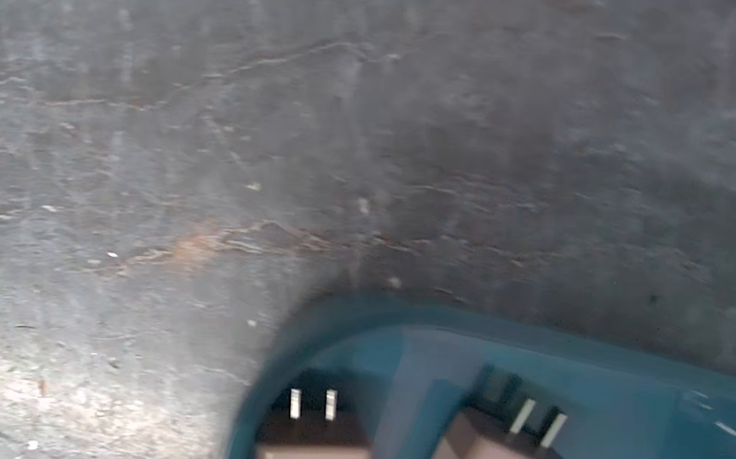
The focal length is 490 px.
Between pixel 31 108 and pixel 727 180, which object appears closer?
pixel 31 108

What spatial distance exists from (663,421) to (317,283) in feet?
0.496

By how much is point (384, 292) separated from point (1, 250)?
14.8 centimetres

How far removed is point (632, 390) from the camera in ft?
0.715

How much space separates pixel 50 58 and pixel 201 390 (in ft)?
0.419

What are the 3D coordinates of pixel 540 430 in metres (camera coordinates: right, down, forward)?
(0.066, 0.076, 0.208)

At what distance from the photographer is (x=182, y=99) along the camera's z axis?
16.9 centimetres

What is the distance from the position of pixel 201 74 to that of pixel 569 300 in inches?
6.28

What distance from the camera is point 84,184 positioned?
0.163 metres

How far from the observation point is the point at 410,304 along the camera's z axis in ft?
0.638

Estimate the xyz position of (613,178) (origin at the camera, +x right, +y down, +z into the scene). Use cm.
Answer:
(8.5, -1.5, 20.6)

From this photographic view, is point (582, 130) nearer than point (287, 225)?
No

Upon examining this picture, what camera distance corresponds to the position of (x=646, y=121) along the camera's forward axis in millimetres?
207

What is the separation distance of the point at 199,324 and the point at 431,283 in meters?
0.090

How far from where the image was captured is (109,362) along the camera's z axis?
0.557ft

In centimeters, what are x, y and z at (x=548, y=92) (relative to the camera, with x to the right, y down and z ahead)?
(6.0, -4.3, 19.8)

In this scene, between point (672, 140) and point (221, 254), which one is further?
point (672, 140)

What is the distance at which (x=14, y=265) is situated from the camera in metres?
0.159

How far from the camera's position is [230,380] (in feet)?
0.595

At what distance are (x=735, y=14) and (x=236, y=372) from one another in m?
0.211

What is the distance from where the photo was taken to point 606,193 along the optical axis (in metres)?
0.207
